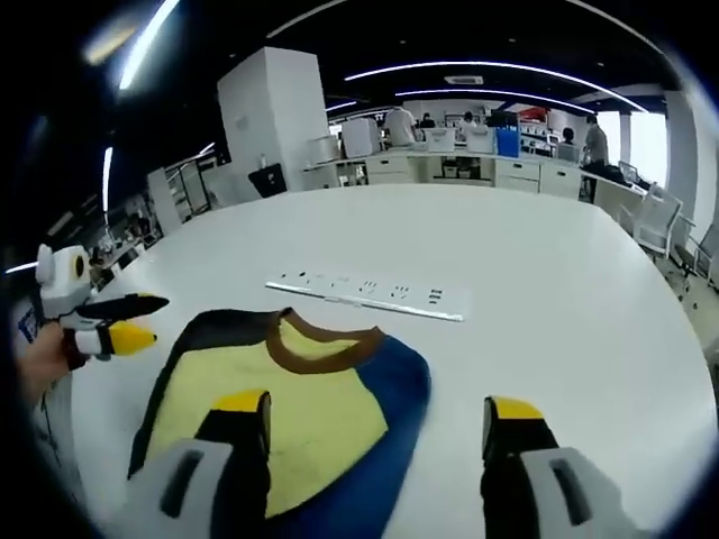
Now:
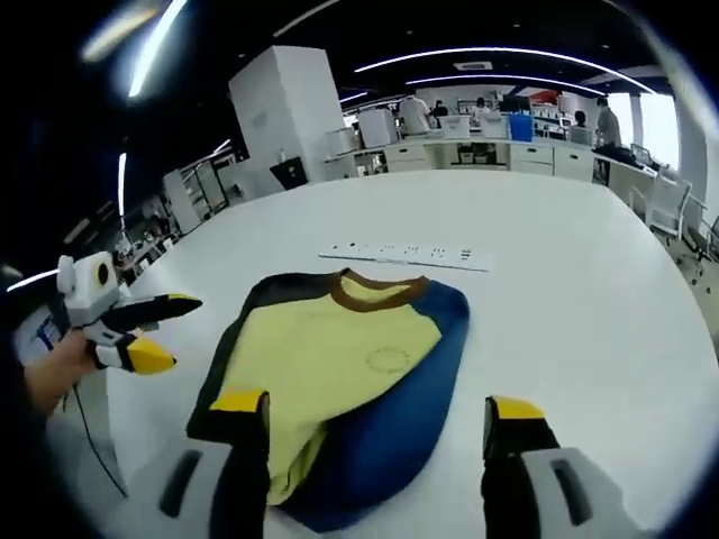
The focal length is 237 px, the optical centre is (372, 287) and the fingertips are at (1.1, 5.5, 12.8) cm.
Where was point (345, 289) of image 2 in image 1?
[282, 337]
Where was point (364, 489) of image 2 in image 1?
out of view
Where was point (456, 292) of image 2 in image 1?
[415, 356]
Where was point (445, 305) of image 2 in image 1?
[399, 375]
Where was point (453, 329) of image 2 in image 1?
[404, 418]
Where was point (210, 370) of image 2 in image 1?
[146, 414]
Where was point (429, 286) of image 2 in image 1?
[382, 344]
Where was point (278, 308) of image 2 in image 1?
[209, 354]
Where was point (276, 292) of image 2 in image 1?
[209, 334]
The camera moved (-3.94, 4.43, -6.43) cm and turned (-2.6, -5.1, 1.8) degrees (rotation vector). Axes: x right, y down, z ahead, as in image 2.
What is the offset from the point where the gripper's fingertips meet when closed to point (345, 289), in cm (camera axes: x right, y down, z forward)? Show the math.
In image 1: (282, 337)
Lens distortion: too large to triangulate
Depth ≈ 32.2 cm
Right of the camera = (x − centre x) × depth ÷ focal length = (345 − 372) × 32.2 ÷ 237 = -3.7 cm
Down from the camera = (y − centre y) × depth ÷ focal length = (289 − 287) × 32.2 ÷ 237 = 0.3 cm
From the fingertips = (right, down, depth) − fingertips = (-3.7, 0.3, 32.2) − (1.1, 5.5, 12.8) = (-4.8, -5.2, 19.4) cm
Between the fingers? no
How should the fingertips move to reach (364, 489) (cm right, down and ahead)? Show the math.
In image 1: out of view, so can't triangulate
Depth ≈ 11.3 cm
Right of the camera ≈ -0.5 cm
Down from the camera ≈ 13.2 cm
From the fingertips = (right, down, depth) − fingertips = (-0.5, 13.2, 11.3) − (1.1, 5.5, 12.8) = (-1.6, 7.7, -1.5) cm
Between the fingers? no
